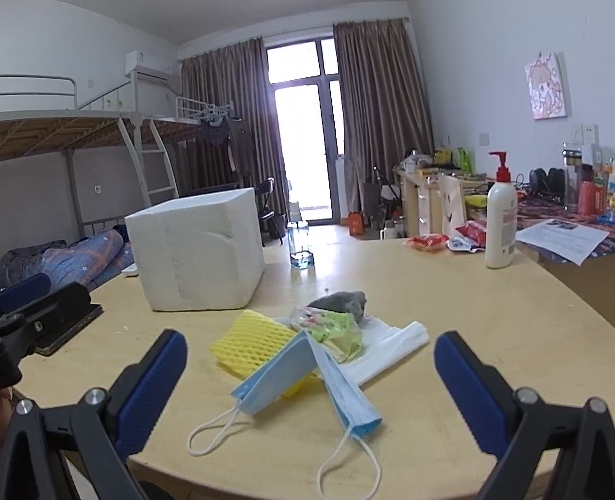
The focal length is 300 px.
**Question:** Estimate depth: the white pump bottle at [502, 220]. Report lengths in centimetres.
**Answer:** 41.2 cm.

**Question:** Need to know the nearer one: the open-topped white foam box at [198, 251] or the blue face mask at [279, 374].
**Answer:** The blue face mask.

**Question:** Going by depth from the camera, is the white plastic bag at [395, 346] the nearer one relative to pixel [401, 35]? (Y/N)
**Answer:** Y.

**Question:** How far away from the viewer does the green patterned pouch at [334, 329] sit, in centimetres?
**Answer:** 29.3 cm.

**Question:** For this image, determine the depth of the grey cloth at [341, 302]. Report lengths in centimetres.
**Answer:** 33.5 cm.

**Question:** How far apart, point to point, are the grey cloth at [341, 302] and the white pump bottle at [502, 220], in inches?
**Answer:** 12.2 in.

